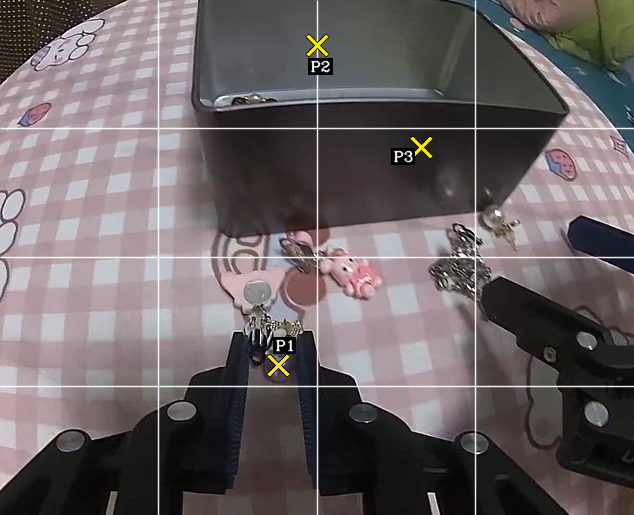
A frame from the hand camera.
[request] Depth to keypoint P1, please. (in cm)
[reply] 13
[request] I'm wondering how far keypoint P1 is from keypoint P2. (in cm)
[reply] 16
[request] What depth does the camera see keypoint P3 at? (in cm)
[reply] 12
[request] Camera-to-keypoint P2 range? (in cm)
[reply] 17
